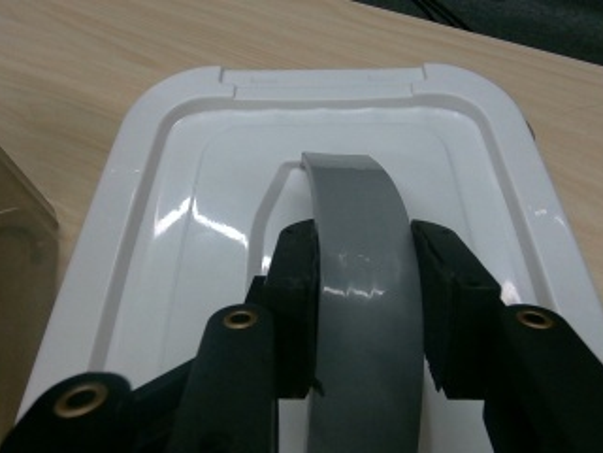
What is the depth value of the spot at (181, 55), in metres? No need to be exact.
0.27m
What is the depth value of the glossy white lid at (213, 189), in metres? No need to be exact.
0.20m
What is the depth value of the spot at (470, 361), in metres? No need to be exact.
0.08m
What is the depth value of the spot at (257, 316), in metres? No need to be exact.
0.07m
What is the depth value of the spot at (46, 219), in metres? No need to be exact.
0.20m
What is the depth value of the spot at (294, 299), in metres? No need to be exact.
0.07m
